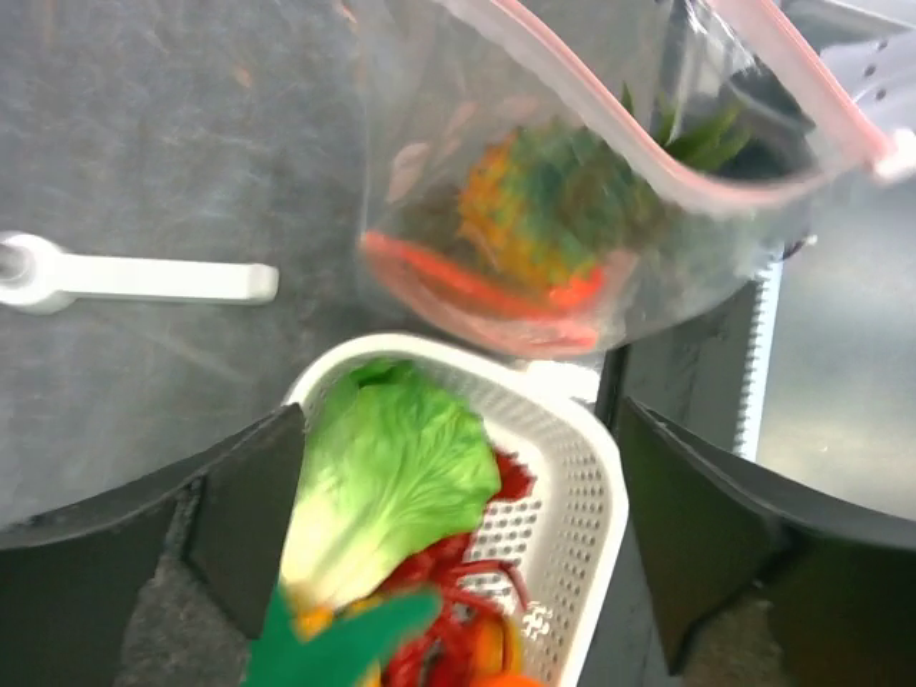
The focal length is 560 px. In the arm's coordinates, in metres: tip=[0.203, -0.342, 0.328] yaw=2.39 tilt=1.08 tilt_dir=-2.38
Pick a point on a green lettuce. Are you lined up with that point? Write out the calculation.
Green lettuce: at (398, 478)
Spot straight below the gripper: (432, 442)
Offset right in the picture ≈ -0.021 m
Offset up in the picture ≈ -0.023 m
Picture right, in the arm's axes = (cos(yaw), sin(yaw)) = (cos(2.39), sin(2.39)) = (-0.731, 0.683)
Picture up, in the arm's axes = (-sin(yaw), cos(yaw)) = (-0.683, -0.731)
Move = offset right · picture right + offset up · picture up = -0.021 · (-0.731, 0.683) + (-0.023) · (-0.683, -0.731) = (0.031, 0.002) m
Target = tip + move = (0.203, -0.342) + (0.031, 0.002) = (0.234, -0.340) m
Length of the move = √(0.031² + 0.002²) = 0.031 m
Lined up (within 0.02 m)? 0.031 ≥ 0.02, so no
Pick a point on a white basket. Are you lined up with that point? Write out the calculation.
White basket: at (561, 533)
Spot straight below the gripper: (432, 442)
Offset right in the picture ≈ 0.103 m
Offset up in the picture ≈ -0.068 m
Picture right, in the arm's axes = (cos(yaw), sin(yaw)) = (cos(2.39), sin(2.39)) = (-0.731, 0.683)
Picture up, in the arm's axes = (-sin(yaw), cos(yaw)) = (-0.683, -0.731)
Move = offset right · picture right + offset up · picture up = 0.103 · (-0.731, 0.683) + (-0.068) · (-0.683, -0.731) = (-0.029, 0.120) m
Target = tip + move = (0.203, -0.342) + (-0.029, 0.120) = (0.174, -0.222) m
Length of the move = √((-0.029)² + 0.120²) = 0.123 m
Lined up (within 0.02 m)? 0.123 ≥ 0.02, so no
